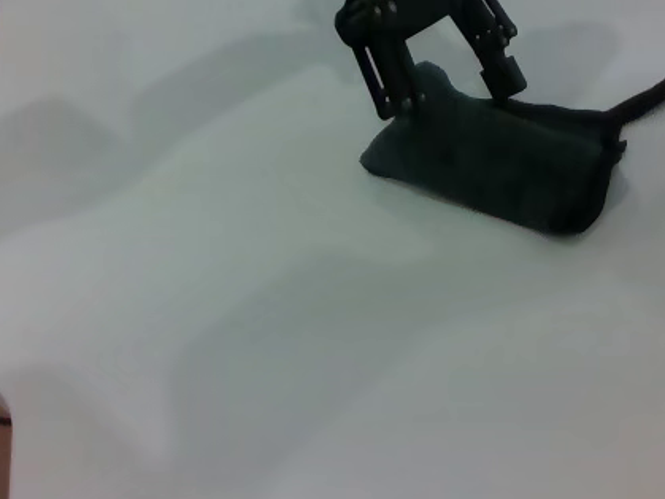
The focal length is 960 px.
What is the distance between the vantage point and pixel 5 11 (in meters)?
0.65

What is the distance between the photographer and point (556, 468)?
34.7cm

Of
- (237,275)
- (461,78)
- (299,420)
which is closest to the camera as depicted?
(299,420)

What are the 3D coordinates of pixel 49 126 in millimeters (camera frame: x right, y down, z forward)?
(-159, -69, 546)

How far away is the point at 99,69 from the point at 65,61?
1.02 inches

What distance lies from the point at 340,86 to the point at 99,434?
0.25m

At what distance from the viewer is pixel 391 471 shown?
354 mm

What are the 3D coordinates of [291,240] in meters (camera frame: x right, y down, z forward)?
(-0.019, -0.004, 0.452)

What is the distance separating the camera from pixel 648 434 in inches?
13.89

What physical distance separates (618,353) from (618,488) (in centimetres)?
6.2

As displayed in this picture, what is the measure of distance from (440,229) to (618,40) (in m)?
0.18

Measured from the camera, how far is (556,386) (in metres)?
0.37

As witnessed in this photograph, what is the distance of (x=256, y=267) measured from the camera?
44.2 cm

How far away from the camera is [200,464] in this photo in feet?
1.20

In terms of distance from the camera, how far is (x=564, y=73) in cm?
52.6

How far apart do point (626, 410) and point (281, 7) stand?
0.37 meters

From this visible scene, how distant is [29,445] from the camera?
380mm

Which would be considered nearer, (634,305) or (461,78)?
(634,305)

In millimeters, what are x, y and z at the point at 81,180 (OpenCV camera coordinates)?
(-130, -36, 504)

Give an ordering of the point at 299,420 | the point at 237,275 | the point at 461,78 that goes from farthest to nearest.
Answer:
the point at 461,78 → the point at 237,275 → the point at 299,420

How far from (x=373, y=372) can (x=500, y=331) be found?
5.6 cm

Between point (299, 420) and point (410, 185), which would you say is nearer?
point (299, 420)

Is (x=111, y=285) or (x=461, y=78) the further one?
(x=461, y=78)
